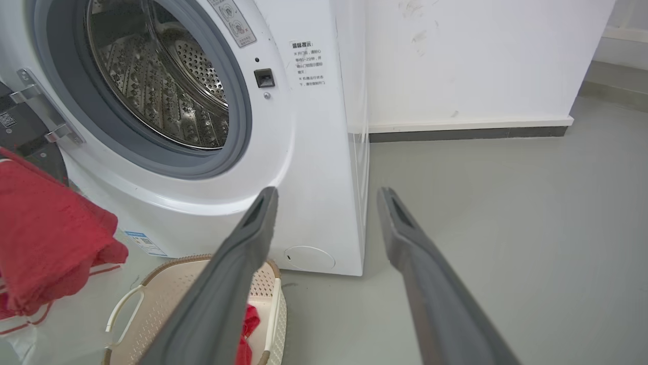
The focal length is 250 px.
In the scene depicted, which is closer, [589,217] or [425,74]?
[589,217]

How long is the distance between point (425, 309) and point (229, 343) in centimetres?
5.2

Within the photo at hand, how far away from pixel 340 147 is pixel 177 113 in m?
0.559

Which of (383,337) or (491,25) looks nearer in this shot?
(383,337)

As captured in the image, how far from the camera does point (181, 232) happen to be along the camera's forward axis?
58.0 cm

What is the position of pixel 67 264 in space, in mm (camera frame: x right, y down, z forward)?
(-227, 72, 210)

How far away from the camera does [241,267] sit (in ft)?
0.243

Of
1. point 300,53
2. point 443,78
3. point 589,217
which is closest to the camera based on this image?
point 300,53

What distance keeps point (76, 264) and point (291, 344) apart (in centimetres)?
43.4

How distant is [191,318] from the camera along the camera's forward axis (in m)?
0.058

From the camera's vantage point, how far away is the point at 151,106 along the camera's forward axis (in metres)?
0.627

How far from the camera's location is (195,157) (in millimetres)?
500

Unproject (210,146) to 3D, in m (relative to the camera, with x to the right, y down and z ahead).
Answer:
(-0.244, -0.078, 0.532)

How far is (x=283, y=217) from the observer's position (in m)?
0.471

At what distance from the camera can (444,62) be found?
2.568ft

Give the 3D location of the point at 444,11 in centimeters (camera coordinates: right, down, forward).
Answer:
(34.6, -49.0, 69.8)

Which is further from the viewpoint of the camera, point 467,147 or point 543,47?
point 467,147

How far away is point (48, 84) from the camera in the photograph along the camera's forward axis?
1.256 feet

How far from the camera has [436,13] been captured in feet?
2.312

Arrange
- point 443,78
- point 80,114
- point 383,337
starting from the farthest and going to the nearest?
point 443,78, point 383,337, point 80,114

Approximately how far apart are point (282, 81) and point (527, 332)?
62.4 cm

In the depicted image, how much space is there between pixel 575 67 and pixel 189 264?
119.8 centimetres

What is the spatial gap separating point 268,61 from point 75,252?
27.7cm
